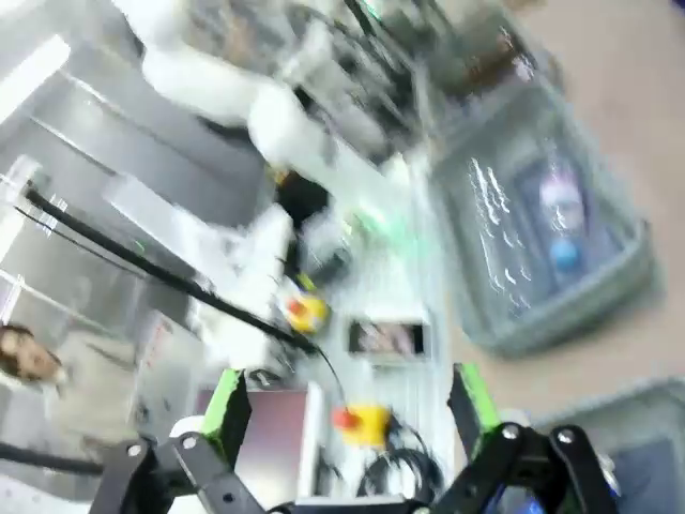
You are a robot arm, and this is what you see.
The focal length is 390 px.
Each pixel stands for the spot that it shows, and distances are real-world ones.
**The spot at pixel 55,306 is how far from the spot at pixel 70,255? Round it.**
~0.4 m

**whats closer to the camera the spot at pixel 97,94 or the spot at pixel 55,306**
the spot at pixel 55,306

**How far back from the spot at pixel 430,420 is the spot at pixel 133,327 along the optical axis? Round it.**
~2.1 m

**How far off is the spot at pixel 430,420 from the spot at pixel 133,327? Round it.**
~2.7 m

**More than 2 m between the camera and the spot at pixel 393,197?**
no

